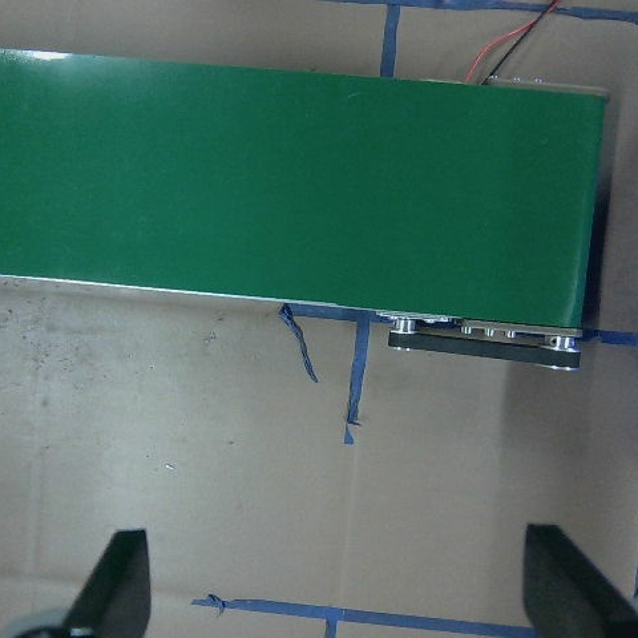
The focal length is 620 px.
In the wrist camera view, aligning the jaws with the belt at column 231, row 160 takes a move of 1.9 inches to the left and 5.2 inches up.
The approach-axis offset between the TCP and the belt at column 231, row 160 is 10.1 inches.
